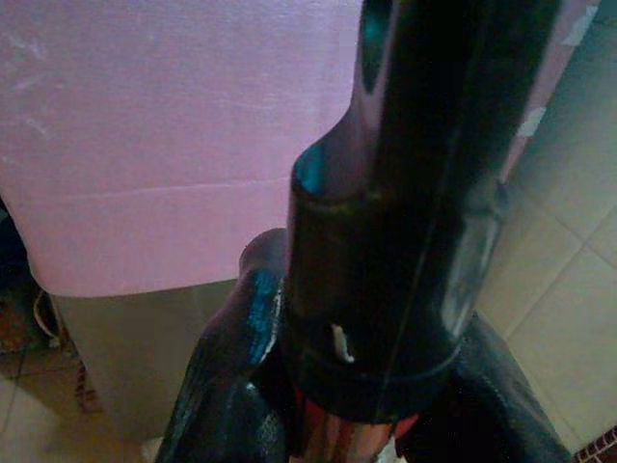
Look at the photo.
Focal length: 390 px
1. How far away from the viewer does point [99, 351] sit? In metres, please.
0.457
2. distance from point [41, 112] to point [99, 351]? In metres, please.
0.300
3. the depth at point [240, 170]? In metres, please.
0.352
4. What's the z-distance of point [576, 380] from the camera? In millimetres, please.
546
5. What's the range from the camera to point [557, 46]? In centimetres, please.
40.2
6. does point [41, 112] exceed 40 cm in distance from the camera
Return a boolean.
false
